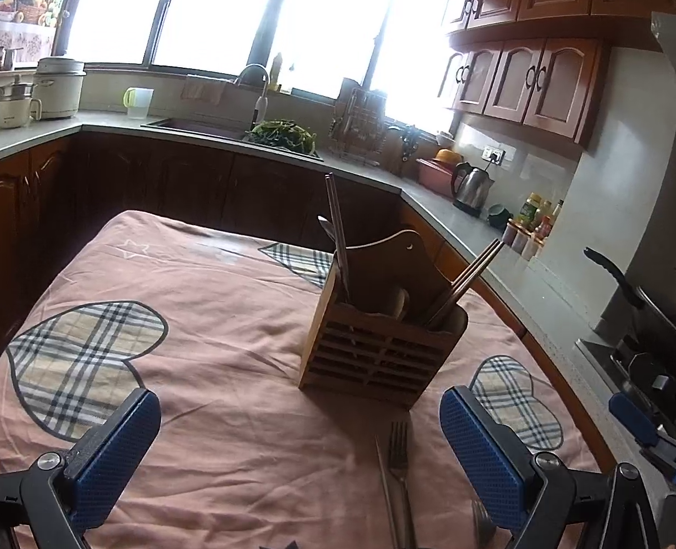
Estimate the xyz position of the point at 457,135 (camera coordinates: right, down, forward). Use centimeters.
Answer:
(81.4, -92.2, 205.5)

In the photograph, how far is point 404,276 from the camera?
37.1 centimetres

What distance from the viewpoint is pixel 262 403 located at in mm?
320

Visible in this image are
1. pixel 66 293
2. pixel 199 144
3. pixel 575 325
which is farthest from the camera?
pixel 199 144

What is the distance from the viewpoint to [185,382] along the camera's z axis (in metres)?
0.303

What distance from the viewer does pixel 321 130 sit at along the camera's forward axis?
1760mm

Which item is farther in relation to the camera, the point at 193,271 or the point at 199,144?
the point at 199,144

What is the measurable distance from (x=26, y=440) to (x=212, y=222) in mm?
1309

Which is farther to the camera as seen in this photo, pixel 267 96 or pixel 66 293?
pixel 267 96

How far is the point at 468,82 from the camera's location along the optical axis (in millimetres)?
1483

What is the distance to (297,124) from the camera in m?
1.732

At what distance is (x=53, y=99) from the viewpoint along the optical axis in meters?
0.954

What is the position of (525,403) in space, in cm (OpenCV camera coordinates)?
(30.0, 19.4, 45.2)

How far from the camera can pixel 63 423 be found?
0.659 feet

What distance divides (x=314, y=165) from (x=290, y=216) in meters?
0.243

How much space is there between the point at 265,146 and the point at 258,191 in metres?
0.190

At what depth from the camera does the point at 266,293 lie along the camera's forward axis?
19.55 inches

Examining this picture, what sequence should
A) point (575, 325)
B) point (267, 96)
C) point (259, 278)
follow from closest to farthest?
point (259, 278) → point (575, 325) → point (267, 96)

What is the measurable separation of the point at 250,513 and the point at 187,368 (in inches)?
6.53

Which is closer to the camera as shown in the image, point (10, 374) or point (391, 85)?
point (10, 374)

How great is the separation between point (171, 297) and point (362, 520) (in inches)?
13.74

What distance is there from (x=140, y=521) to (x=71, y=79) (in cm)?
169.7

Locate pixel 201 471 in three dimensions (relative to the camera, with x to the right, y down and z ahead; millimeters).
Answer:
(-107, 160, 229)
